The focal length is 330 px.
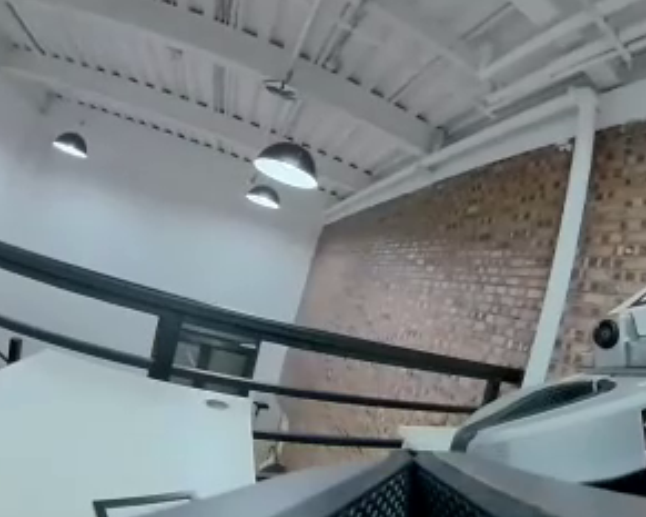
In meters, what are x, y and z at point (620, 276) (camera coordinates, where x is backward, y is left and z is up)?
(-1.083, -1.265, -0.054)

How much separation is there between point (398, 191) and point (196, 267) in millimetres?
3611

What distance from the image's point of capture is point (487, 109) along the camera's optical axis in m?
1.962

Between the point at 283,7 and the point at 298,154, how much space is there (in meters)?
1.141

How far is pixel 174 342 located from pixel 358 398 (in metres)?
0.683

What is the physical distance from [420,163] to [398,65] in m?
0.907

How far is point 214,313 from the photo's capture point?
1080 mm

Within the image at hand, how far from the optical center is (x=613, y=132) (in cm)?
128.3

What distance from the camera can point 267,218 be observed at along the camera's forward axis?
6.049m

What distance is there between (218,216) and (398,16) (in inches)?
181.49

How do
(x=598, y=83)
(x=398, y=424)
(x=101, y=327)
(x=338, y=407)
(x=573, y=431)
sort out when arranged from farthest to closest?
(x=101, y=327)
(x=338, y=407)
(x=398, y=424)
(x=598, y=83)
(x=573, y=431)

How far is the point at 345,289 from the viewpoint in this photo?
172.14 inches

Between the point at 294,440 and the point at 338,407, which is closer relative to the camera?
the point at 294,440

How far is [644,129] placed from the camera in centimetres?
110.8

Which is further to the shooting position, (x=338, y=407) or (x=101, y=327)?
(x=101, y=327)

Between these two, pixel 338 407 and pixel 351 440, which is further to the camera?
pixel 338 407

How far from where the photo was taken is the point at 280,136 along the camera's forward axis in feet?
15.012

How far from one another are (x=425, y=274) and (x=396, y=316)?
0.498m

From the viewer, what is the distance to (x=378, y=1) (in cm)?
170.8

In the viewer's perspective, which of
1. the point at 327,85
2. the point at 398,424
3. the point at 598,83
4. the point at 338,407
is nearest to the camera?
the point at 598,83

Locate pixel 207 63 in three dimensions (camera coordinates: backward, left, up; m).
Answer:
(-3.317, 1.255, 1.996)

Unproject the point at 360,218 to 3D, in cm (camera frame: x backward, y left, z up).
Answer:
(-466.2, -50.9, 56.0)

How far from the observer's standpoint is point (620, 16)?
3.376 feet
